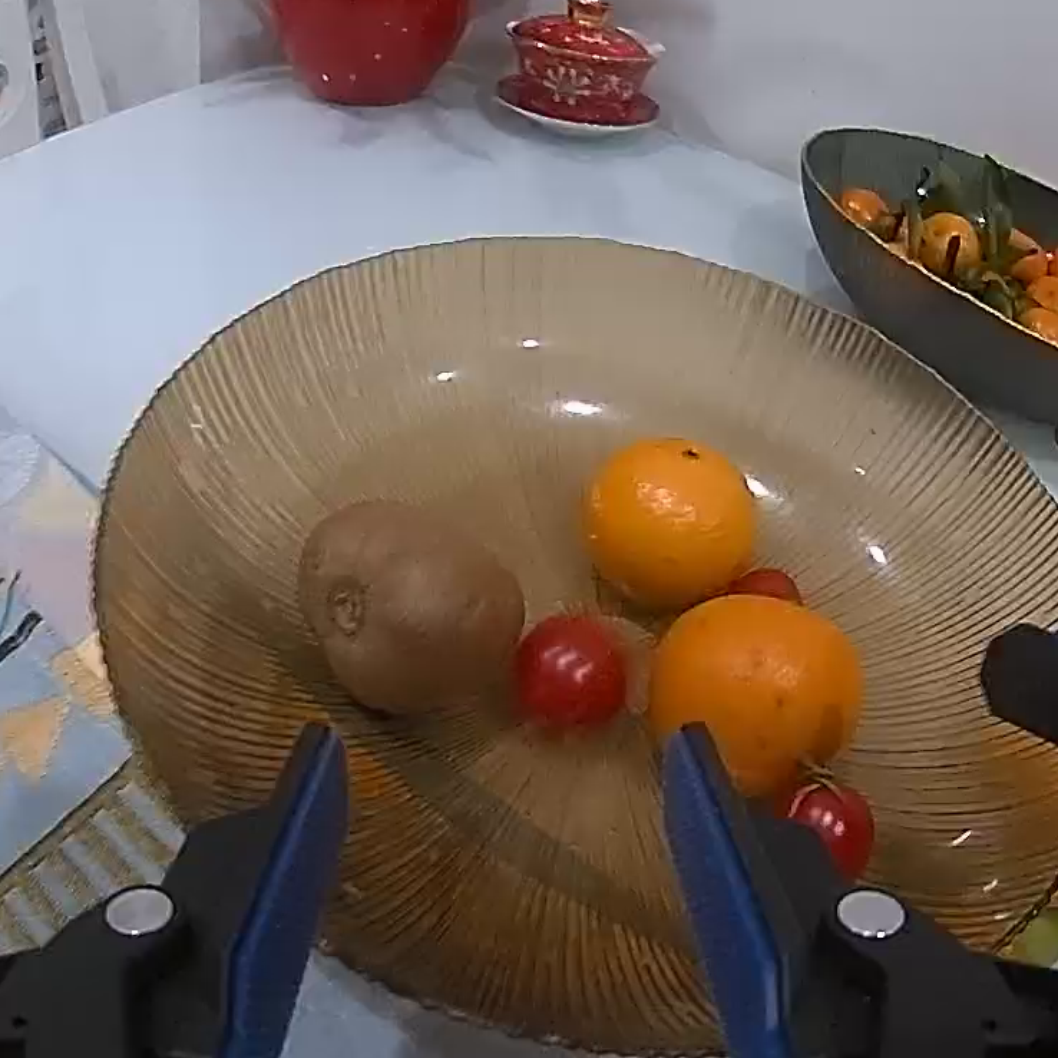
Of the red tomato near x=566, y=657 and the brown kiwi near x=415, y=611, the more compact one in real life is the red tomato.
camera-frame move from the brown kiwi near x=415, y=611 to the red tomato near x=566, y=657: 3.9cm to the right, 1.3cm down and 0.9cm forward
